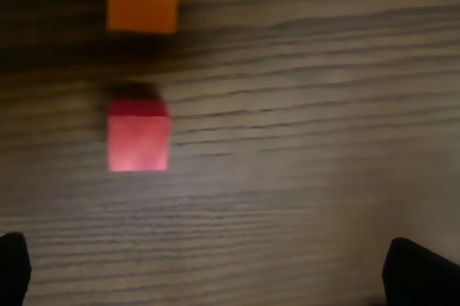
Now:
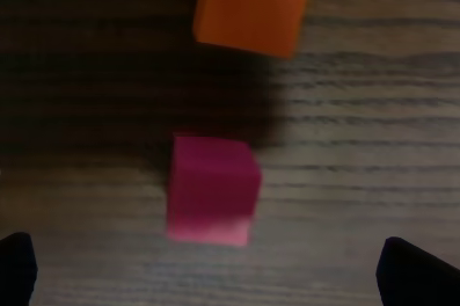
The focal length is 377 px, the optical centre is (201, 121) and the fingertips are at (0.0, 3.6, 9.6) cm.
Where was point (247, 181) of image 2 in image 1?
[158, 122]
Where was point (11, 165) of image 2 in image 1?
out of view
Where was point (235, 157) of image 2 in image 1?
[152, 109]
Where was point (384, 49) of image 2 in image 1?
[255, 21]
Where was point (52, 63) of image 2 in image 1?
[9, 56]
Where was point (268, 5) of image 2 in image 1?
out of view
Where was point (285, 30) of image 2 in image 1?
[166, 15]
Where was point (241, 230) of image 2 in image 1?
[162, 157]
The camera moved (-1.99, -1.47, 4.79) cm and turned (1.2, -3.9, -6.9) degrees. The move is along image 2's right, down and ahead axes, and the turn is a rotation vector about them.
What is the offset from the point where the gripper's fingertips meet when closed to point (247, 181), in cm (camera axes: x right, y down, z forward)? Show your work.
In image 1: (158, 122)
Lens distortion: small
Corrected for the turn = (158, 122) rotated by (-1.2, 3.9, 6.9) degrees = (183, 126)
Disparity in x = 183 − 247 = -64 px
Pixels from centre = 183 − 201 = -18 px
Depth = (focal length × move right − pixels from centre × move ahead) ÷ disparity = (377 × (-1.99) − (-18) × 4.79) ÷ (-64) = (-750.23 − (-86.22)) ÷ (-64) = -664.01 ÷ (-64) = 10.4 cm
Right of the camera = (x − centre x) × depth ÷ focal length = (247 − 201) × 10.4 ÷ 377 = 1.3 cm
Down from the camera = (y − centre y) × depth ÷ focal length = (181 − 121) × 10.4 ÷ 377 = 1.7 cm
Offset = (right, down, depth) − fingertips = (1.3, 1.7, 10.4) − (0.0, 3.6, 9.6) = (1.3, -1.9, 0.8) cm
Is that point where the fingertips would close? no
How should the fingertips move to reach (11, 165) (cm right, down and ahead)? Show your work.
In image 1: out of view, so can't triangulate
Estimated depth ≈ 12.8 cm
Right of the camera = (x − centre x) × depth ÷ focal length = (11 − 201) × 12.8 ÷ 377 = -6.5 cm
Down from the camera = (y − centre y) × depth ÷ focal length = (165 − 121) × 12.8 ÷ 377 = 1.5 cm
Offset = (right, down, depth) − fingertips = (-6.5, 1.5, 12.8) − (0.0, 3.6, 9.6) = (-6.5, -2.1, 3.2) cm
Is that point where the fingertips would close? no
